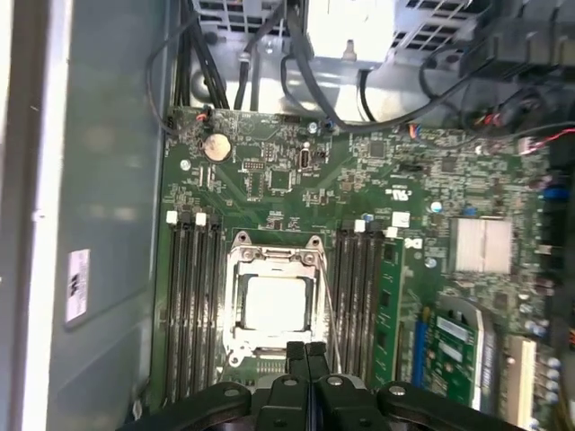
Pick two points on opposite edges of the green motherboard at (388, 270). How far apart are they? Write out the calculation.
Actual span ~ 29.8 cm
Edge pixels: (157, 258), (534, 278)
Span in the image = sqrt((534 - 157)**2 + (278 - 258)**2) = 378 px
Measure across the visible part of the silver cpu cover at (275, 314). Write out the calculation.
Actual span ~ 8.3 cm
Edge pixels: (275, 246), (275, 356)
Span in the image = 356 - 246 = 110 px
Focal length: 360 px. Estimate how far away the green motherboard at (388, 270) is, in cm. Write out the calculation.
Depth = focal length * actual span / span in the image = 360 * 29.8 / 378 = 28.4 cm
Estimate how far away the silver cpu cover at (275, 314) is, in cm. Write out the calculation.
Depth = focal length * actual span / span in the image = 360 * 8.3 / 110 = 27.2 cm
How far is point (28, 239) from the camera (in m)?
0.12
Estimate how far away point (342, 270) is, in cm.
27.3
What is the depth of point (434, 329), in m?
0.26
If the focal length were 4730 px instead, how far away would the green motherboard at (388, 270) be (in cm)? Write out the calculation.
Depth = focal length * actual span / span in the image = 4730 * 29.8 / 378 = 372.9 cm
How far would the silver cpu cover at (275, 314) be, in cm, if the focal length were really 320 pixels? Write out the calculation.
Depth = focal length * actual span / span in the image = 320 * 8.3 / 110 = 24.1 cm
